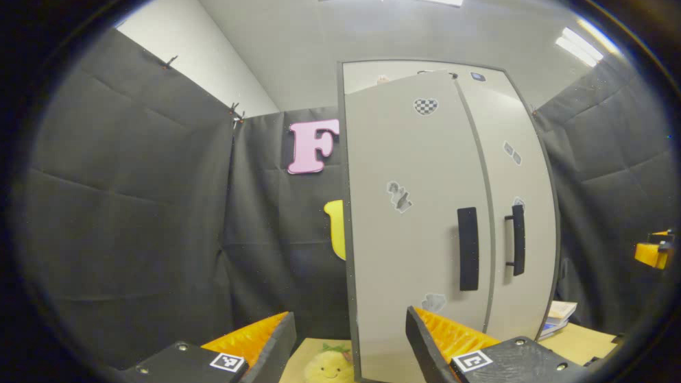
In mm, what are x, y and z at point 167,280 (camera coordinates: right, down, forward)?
(-709, 393, 610)

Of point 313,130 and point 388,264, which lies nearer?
point 388,264

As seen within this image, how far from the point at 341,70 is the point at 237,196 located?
900 millimetres

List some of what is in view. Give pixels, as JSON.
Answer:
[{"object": "yellow plush toy", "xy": [330, 371]}, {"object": "black handle", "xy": [468, 249]}, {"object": "grey shoe cabinet", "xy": [413, 160]}]

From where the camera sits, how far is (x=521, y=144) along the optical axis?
1.279ft

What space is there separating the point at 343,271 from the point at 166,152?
108.6cm

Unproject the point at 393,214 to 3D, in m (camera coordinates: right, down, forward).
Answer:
(0.118, 0.058, 0.469)

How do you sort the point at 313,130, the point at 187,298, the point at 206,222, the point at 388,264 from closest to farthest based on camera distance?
1. the point at 388,264
2. the point at 187,298
3. the point at 206,222
4. the point at 313,130

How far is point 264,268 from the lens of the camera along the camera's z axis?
3.412ft

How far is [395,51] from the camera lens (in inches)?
80.89

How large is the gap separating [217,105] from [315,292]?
137.4cm

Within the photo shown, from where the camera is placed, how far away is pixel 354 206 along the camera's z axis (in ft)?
1.69

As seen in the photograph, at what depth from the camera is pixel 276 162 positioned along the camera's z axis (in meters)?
1.21

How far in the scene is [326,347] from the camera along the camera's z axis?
0.61m

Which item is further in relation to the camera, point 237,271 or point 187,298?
point 237,271

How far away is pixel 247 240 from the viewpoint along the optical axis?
3.516ft

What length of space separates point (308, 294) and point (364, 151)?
35.72 inches

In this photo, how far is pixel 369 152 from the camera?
0.52 m
